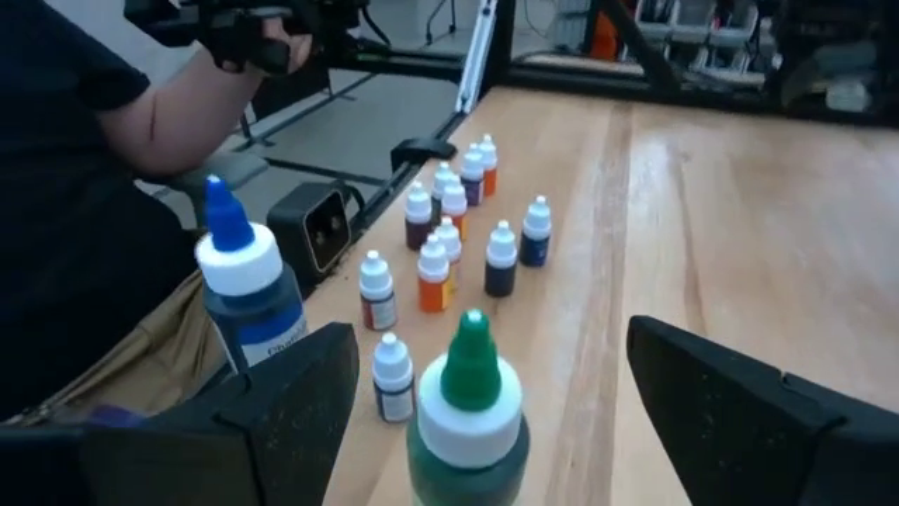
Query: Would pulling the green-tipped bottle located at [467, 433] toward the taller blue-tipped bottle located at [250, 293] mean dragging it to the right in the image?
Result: no
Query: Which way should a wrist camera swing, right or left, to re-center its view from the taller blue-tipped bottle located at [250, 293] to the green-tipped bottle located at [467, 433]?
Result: right
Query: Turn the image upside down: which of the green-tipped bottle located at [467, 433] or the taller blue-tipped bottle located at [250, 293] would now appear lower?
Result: the taller blue-tipped bottle
